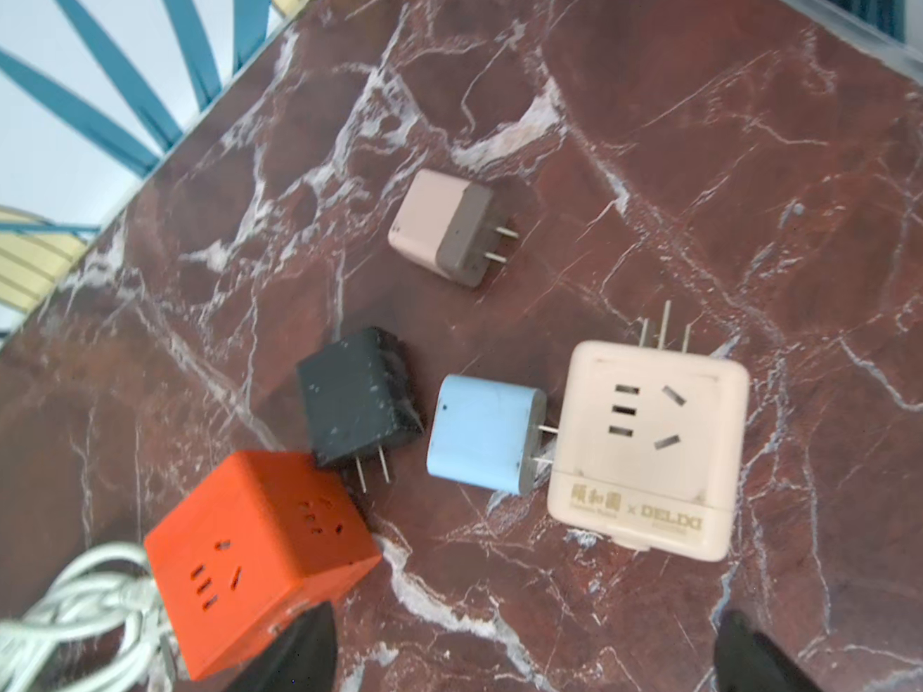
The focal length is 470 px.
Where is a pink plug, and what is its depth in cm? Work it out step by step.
Location: (445, 229)
Edges: (401, 202), (497, 247)
Span in pixels = sqrt((497 - 401)**2 + (247 - 202)**2) = 106 px
Real span ~ 5.1 cm
Distance from the camera = focal length * real span / span in pixels = 470 * 5.1 / 106 = 22.6 cm
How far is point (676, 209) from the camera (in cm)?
22.0
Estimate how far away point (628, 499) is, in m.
0.148
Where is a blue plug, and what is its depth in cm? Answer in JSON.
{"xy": [483, 435], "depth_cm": 19.7}
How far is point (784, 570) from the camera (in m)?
0.181
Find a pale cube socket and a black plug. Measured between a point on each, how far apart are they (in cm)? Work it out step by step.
Pale cube socket: at (649, 449), depth ~ 14.9 cm
Black plug: at (357, 397), depth ~ 21.8 cm
Difference across the image ~ 11.5 cm
Depth difference = 21.8 - 14.9 = 6.9 cm
Total distance = sqrt(difference across the image**2 + depth difference**2) = sqrt(11.5**2 + 6.9**2) = 13.4 cm
